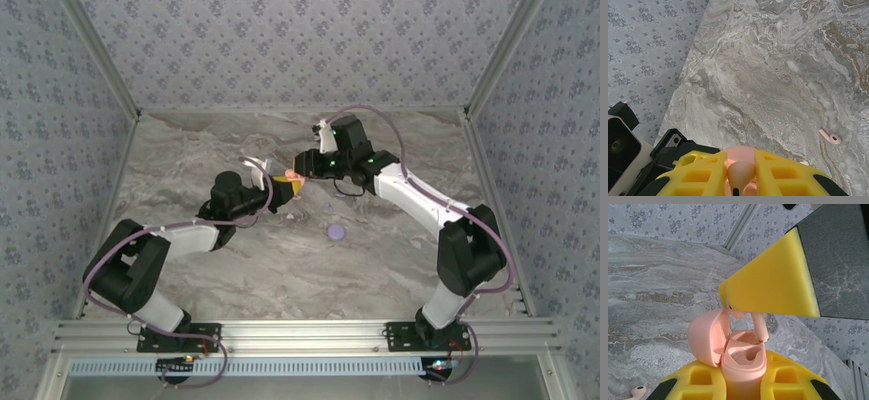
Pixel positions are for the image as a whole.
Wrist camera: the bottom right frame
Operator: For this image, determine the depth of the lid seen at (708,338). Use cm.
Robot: Around 6.5 centimeters.
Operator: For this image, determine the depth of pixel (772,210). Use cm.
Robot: Around 67.3 centimeters.
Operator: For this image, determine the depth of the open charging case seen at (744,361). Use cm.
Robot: Around 7.7 centimeters.
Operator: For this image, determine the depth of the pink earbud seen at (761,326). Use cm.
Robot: Around 8.3 centimeters.
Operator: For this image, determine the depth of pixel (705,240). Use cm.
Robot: Around 67.2 centimeters.
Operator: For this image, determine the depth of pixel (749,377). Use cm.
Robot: Around 6.4 centimeters.
